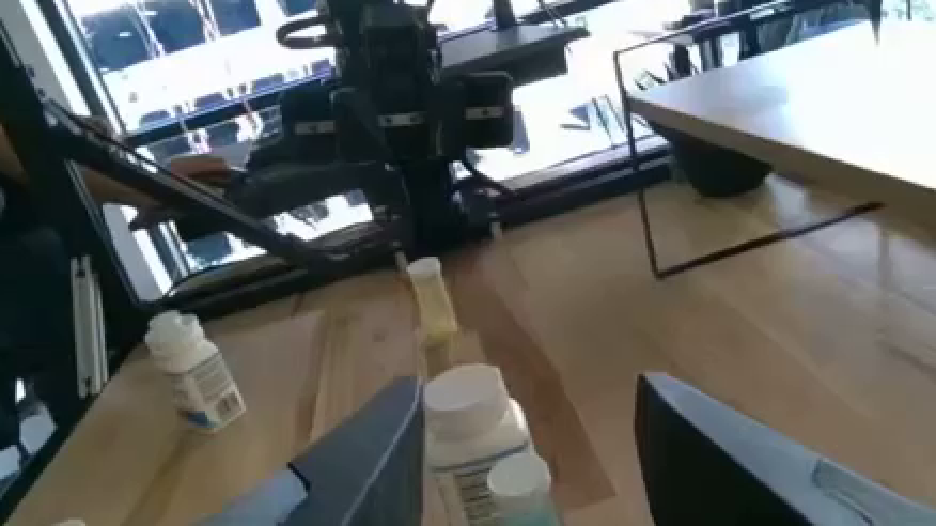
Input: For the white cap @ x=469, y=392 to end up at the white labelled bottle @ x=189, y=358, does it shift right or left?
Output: Left
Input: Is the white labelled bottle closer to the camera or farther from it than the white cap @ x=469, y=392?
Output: Farther
